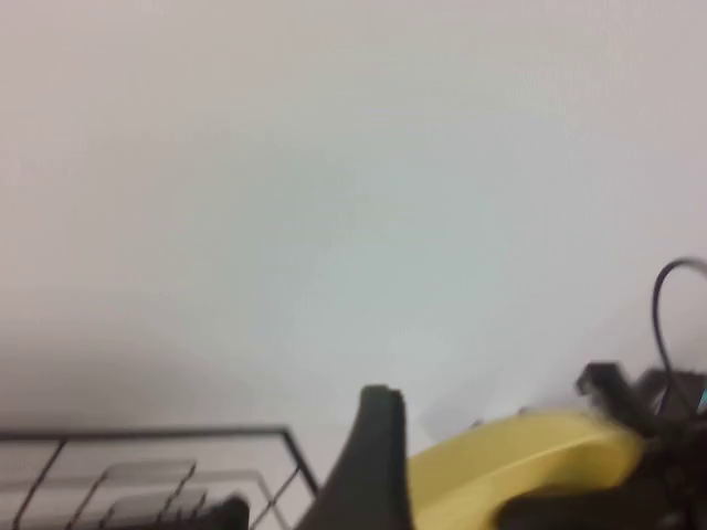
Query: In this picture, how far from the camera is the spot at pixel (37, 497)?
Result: 573 mm
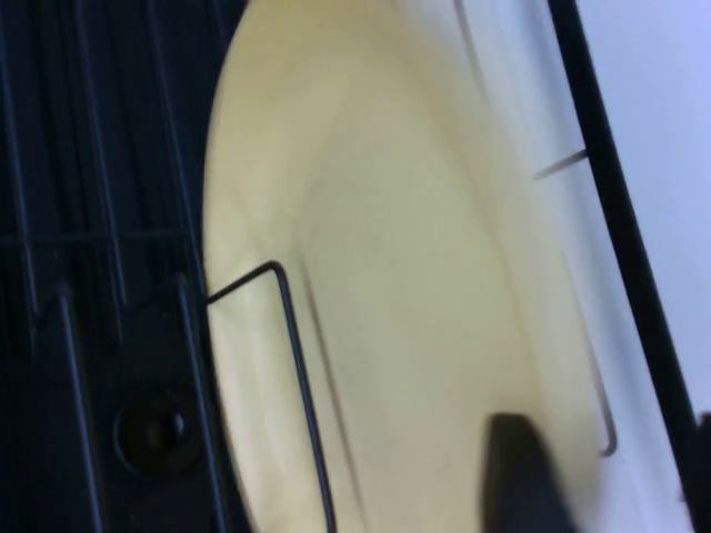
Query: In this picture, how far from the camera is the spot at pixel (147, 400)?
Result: 267 mm
